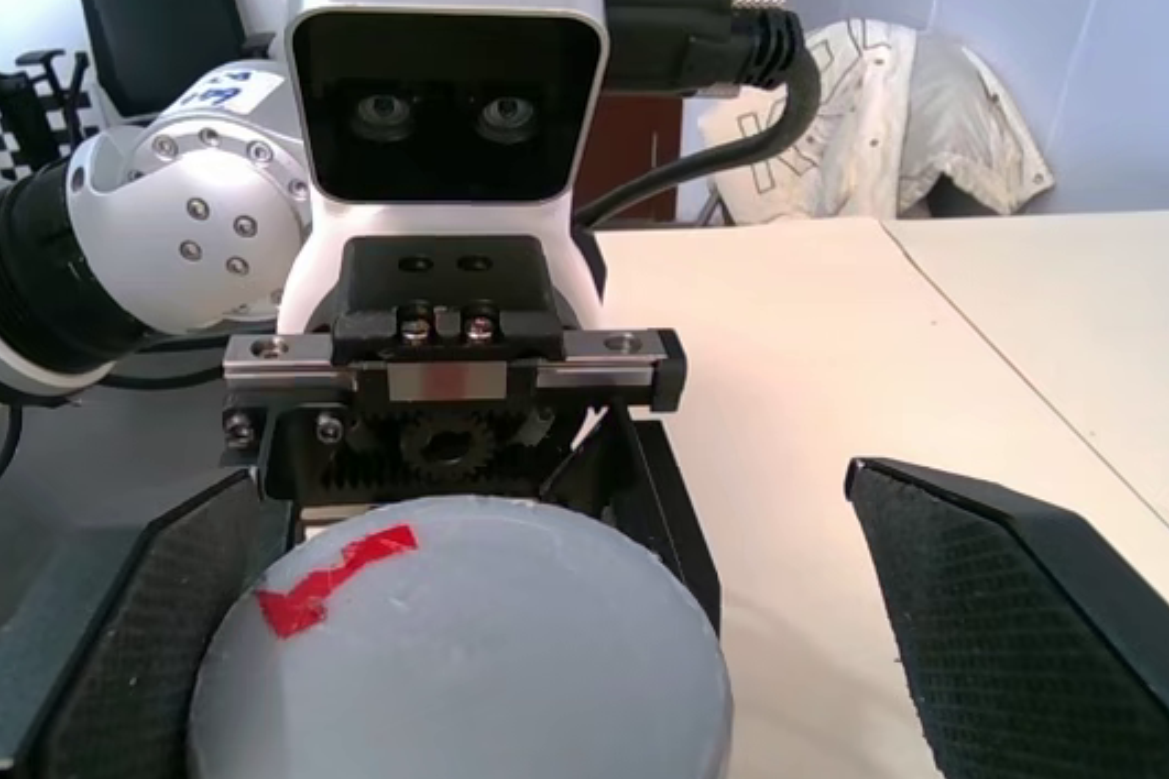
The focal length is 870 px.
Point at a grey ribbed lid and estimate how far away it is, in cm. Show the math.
Position in the image: (456, 751)
Edge pixels: (190, 728), (729, 728)
Size in pixels = 729 - 190 = 539 px
Physical size ~ 4.5 cm
Distance from the camera = focal length * physical size / size in pixels = 870 * 4.5 / 539 = 7.3 cm
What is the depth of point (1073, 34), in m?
0.952
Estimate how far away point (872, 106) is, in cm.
112.1
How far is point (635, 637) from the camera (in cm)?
7.9
